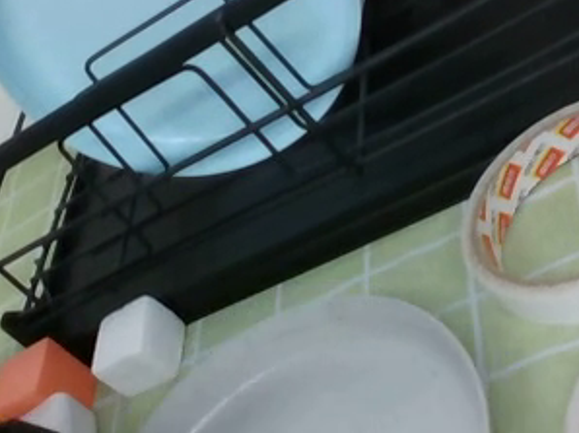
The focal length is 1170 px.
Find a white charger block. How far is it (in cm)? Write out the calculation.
Position in the image: (140, 336)
Endpoints: (128, 397), (150, 298)
Span in pixels = sqrt((150 - 128)^2 + (397 - 298)^2) = 101 px
Real span ≈ 4.8 cm
Depth = focal length * real span / span in pixels = 1170 * 4.8 / 101 = 55.6 cm
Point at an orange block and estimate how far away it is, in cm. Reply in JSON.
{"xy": [41, 373], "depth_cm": 56.5}
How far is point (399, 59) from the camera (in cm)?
54.2
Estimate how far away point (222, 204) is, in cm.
56.9
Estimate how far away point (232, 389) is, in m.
0.521
